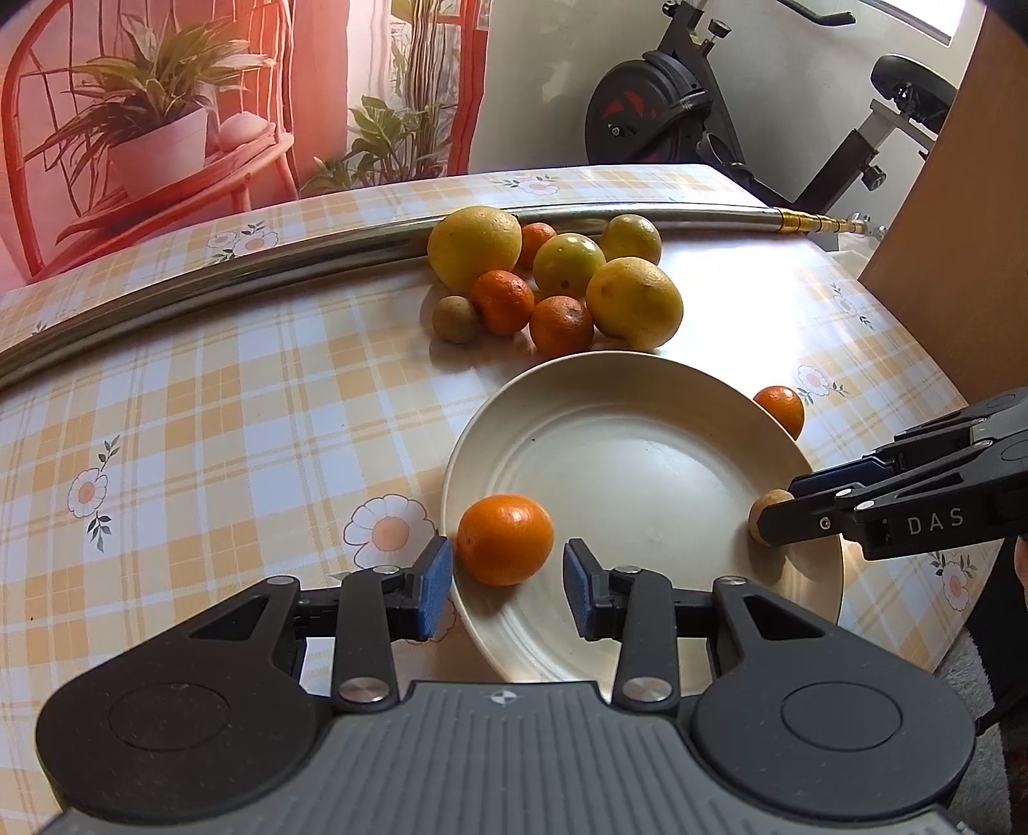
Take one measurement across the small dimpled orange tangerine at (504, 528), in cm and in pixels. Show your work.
True span: about 3.4 cm
Edge pixels: (504, 494), (504, 586)
Apparent span = 586 - 494 = 92 px
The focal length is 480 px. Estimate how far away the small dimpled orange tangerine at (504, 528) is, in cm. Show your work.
Distance = focal length * true span / apparent span = 480 * 3.4 / 92 = 17.7 cm
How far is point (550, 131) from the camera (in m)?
1.318
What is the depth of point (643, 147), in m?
1.060
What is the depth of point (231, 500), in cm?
20.1
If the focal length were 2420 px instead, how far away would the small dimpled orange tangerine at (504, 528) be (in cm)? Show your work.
Distance = focal length * true span / apparent span = 2420 * 3.4 / 92 = 89.4 cm
